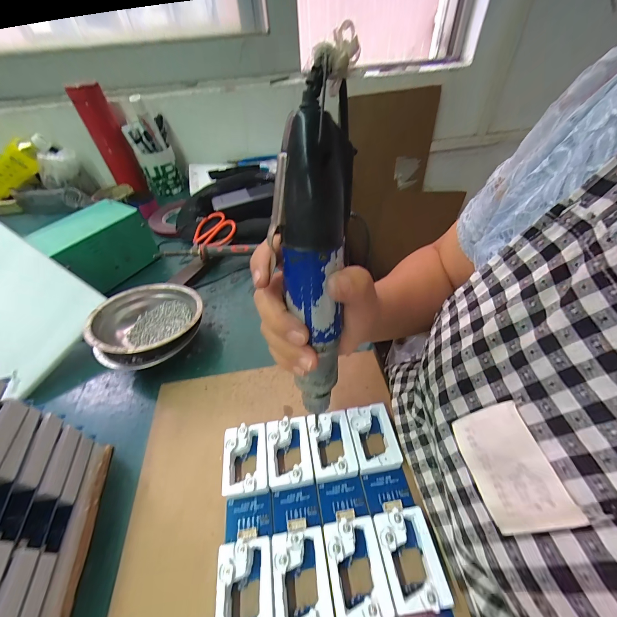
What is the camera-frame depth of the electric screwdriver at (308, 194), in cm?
19.1
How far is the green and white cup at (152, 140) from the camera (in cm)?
63.9
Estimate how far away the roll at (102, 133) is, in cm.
63.0
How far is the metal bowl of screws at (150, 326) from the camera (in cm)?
37.6
